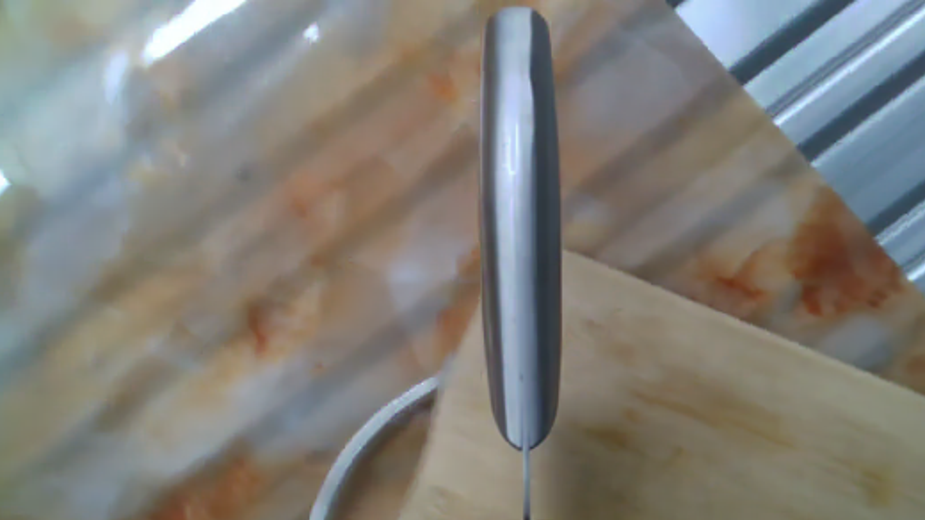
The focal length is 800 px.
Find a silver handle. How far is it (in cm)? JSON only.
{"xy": [520, 109], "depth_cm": 15.1}
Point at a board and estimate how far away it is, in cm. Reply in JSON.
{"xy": [740, 455], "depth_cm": 29.3}
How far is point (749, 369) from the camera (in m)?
0.29
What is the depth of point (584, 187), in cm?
30.9
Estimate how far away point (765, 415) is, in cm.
29.3
